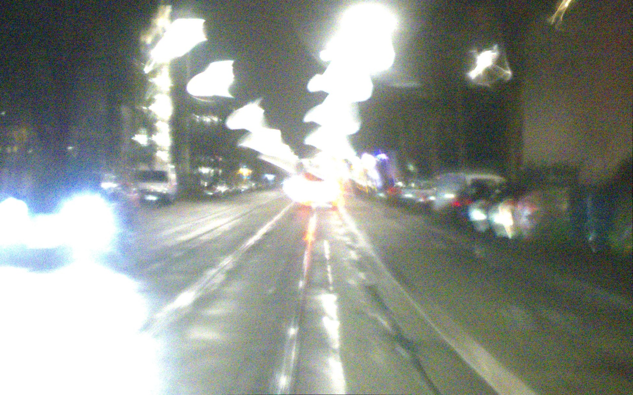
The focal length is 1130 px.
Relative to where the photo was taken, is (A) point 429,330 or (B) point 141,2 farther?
(B) point 141,2

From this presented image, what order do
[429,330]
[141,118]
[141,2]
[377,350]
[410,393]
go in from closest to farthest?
[410,393] → [377,350] → [429,330] → [141,2] → [141,118]

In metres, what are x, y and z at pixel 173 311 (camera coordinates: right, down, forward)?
(-1.56, 1.31, 12.54)

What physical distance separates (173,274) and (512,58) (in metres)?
26.8

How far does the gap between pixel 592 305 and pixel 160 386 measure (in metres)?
7.94

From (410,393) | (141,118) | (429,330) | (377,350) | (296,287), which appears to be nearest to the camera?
(410,393)

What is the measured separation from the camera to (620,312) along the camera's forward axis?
13203mm

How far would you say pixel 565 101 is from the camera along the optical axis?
72.2 metres

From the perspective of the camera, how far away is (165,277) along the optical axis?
1664cm

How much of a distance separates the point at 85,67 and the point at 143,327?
1224 inches

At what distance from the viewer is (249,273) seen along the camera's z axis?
17.4 m

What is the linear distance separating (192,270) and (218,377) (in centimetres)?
983

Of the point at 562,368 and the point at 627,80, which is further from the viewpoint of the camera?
the point at 627,80

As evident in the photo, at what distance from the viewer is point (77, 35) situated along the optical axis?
4172 centimetres

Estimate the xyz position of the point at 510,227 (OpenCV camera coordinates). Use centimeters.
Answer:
(513, 89, 2957)

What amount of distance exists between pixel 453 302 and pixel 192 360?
5.45m

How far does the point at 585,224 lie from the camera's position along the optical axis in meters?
27.4

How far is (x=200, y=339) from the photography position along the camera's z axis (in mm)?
10385

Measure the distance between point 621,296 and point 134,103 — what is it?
47912 mm

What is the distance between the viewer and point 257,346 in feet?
33.1

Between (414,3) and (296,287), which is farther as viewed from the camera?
(414,3)

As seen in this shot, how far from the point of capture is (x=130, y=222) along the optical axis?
2101cm

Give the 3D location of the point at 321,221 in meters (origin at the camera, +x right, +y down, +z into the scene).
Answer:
(0.39, 1.44, 59.58)
